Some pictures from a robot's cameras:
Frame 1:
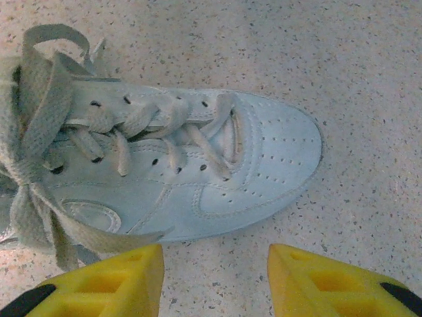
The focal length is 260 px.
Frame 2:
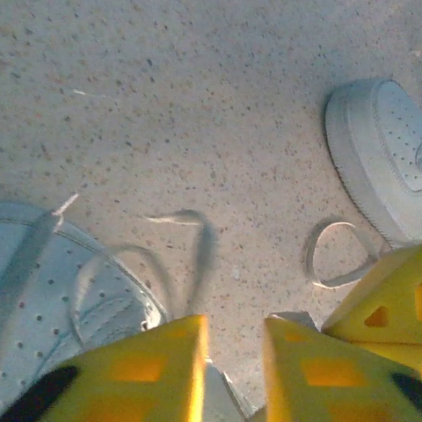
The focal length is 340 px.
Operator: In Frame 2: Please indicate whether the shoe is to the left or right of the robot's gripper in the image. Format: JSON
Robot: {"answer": "right"}
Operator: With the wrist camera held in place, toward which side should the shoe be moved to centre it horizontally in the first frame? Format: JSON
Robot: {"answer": "right"}
